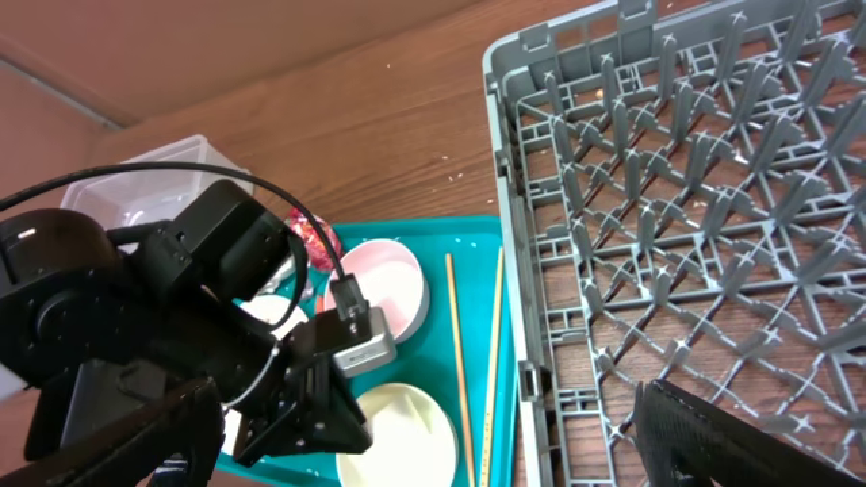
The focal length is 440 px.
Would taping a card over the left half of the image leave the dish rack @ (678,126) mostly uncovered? yes
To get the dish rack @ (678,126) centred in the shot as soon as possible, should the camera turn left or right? right
